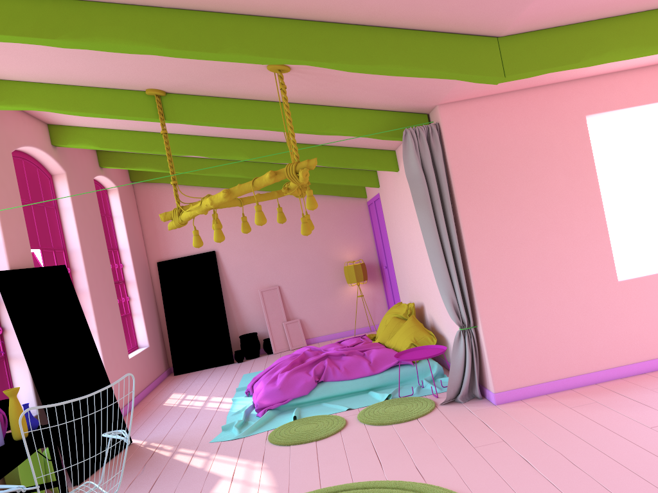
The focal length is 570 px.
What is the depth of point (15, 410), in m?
4.271
